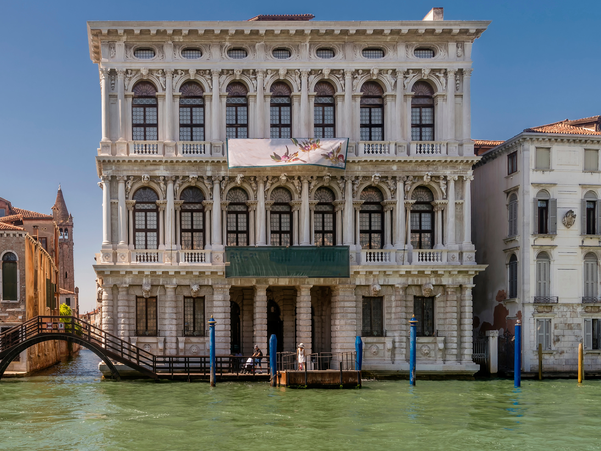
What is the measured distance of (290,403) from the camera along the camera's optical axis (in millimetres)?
24607

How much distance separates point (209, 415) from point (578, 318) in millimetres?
18080

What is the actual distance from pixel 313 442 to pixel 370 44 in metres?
19.0

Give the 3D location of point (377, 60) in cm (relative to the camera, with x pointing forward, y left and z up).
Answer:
(3279, -312, 670)

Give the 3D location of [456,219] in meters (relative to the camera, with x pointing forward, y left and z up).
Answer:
(33.07, -6.36, 0.26)

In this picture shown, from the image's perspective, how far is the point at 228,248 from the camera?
31.7 metres

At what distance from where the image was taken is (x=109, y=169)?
3166 centimetres

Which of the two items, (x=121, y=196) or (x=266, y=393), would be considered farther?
(x=121, y=196)

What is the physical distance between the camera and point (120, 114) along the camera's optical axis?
31972mm

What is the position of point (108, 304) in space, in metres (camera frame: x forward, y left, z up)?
(31.64, 7.59, -3.13)

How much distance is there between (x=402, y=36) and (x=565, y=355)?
14.6 metres

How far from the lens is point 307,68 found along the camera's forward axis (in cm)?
3249

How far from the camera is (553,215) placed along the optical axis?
33467 mm

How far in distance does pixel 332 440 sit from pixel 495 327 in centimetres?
1815

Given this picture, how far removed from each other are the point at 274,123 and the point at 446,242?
8521mm

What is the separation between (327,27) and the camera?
32.2m

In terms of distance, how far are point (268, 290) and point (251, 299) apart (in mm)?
926

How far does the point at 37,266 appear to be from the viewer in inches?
1510

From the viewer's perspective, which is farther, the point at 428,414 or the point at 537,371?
the point at 537,371

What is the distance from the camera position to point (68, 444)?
60.7 ft

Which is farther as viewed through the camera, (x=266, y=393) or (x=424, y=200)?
(x=424, y=200)
